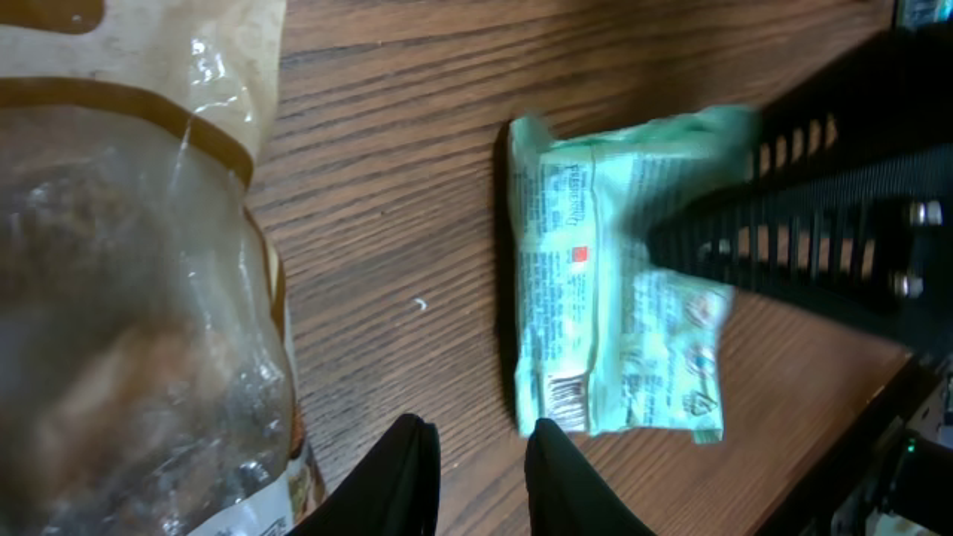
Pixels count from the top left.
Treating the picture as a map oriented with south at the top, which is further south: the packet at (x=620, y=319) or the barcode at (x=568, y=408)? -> the packet
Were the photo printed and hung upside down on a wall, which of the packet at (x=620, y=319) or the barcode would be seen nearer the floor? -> the packet
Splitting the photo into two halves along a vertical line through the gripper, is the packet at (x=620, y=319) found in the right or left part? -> right
